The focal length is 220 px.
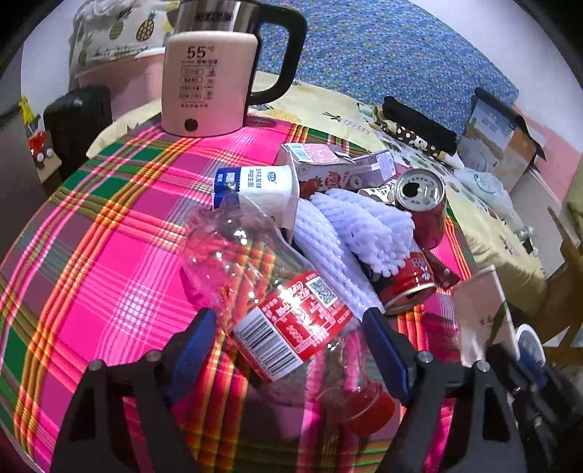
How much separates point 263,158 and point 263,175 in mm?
129

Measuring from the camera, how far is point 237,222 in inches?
4.56

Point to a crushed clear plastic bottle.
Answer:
(287, 323)

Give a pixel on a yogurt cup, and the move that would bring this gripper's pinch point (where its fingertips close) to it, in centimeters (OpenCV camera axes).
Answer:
(262, 185), offset (-1.8, -8.0, 2.2)

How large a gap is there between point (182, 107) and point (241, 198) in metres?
0.219

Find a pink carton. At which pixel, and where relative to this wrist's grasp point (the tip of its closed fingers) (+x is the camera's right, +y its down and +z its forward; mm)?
(317,167), offset (27, -113, 69)

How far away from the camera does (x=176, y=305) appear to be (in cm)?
13.4

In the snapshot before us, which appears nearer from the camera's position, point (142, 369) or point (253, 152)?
point (142, 369)

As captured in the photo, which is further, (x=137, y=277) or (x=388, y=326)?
(x=137, y=277)

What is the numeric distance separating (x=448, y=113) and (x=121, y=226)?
164.7cm

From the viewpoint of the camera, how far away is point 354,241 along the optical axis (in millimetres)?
144

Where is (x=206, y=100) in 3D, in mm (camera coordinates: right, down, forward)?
(-108, -199, 235)

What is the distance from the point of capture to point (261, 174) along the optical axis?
0.515 feet

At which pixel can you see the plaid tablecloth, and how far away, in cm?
(109,262), 13.3 cm

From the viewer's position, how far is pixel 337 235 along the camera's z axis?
158 millimetres

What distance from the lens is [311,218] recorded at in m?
0.169

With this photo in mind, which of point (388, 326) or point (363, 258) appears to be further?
point (363, 258)

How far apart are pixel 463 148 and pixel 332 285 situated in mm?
1552

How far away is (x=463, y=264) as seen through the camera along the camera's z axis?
24.9 cm

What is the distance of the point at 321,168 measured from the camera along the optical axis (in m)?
0.202

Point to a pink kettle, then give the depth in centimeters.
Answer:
(207,84), 21.5 centimeters

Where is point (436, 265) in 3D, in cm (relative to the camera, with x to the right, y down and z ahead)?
(15.4, 1.5, 19.7)
